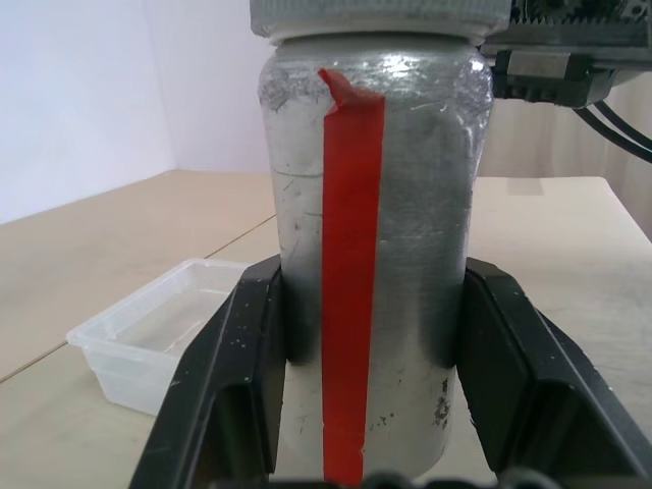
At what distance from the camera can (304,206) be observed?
0.071 metres

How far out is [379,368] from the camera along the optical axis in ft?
0.254

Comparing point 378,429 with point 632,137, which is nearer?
point 378,429

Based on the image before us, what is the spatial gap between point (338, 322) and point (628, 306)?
29.3 cm

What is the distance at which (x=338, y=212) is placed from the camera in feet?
0.217

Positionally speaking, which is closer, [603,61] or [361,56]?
[361,56]

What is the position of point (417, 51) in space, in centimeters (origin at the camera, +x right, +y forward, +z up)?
(1.4, 6.2, 3.0)

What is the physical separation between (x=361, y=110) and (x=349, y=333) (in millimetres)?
39

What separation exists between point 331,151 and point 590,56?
0.083 m

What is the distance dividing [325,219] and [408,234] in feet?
0.047

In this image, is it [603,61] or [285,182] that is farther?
[603,61]

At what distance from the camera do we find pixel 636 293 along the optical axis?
291mm

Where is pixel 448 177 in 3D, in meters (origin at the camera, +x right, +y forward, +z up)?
(0.020, 0.067, 0.011)

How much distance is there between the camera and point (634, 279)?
312mm

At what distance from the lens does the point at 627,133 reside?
220mm

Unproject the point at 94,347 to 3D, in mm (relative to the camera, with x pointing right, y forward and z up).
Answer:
(-121, 204, -53)

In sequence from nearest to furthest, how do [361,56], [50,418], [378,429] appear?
[361,56], [378,429], [50,418]

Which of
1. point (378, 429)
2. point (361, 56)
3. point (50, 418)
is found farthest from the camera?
point (50, 418)

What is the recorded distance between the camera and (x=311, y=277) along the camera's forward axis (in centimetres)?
7.7

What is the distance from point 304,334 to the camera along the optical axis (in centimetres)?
8.4

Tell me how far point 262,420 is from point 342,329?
2.1cm

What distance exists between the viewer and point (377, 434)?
8.3 centimetres

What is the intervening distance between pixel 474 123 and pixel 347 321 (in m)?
0.040
